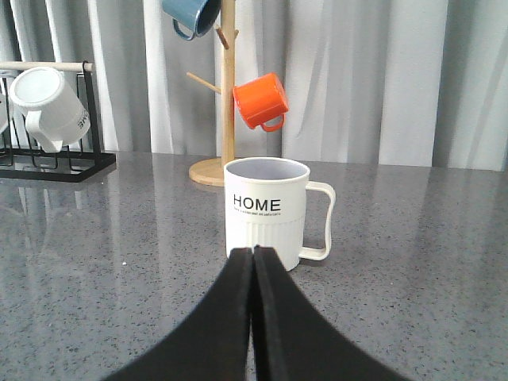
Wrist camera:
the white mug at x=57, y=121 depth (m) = 0.592
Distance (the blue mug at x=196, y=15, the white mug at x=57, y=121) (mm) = 262
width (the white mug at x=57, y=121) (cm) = 8.4
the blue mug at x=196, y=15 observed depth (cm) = 58.8
